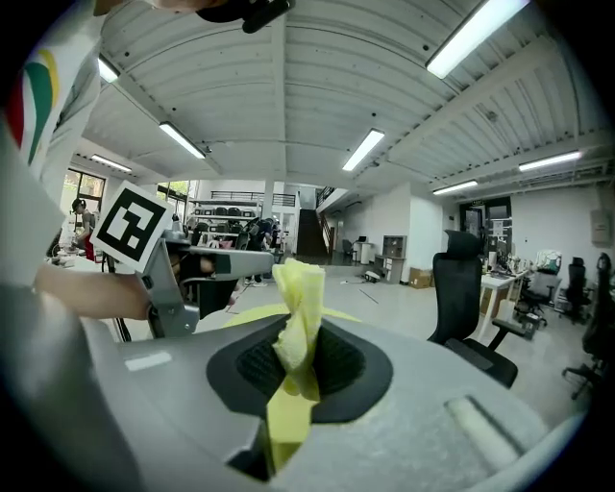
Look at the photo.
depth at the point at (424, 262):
323.2 centimeters
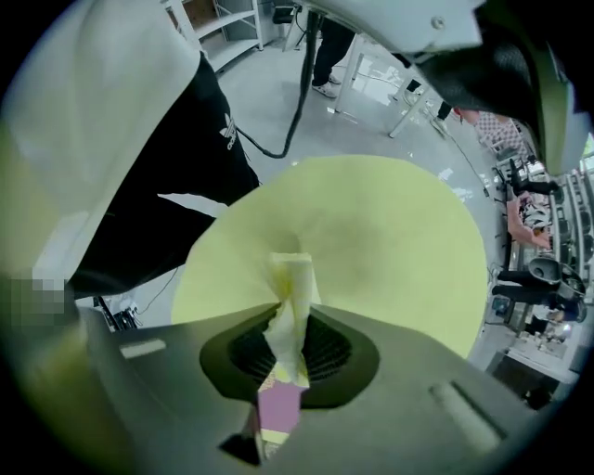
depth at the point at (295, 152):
87.1 centimeters
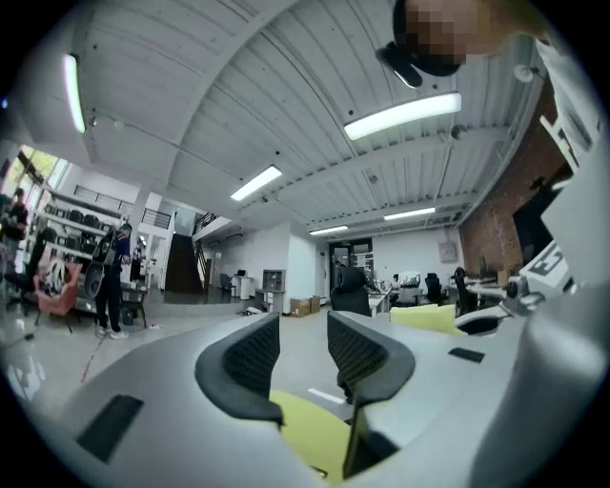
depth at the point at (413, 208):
287.0 centimeters
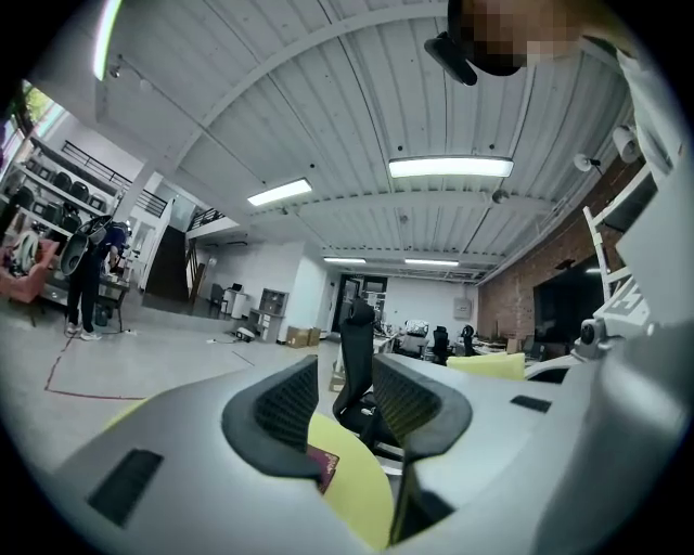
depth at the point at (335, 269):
571.0 centimeters
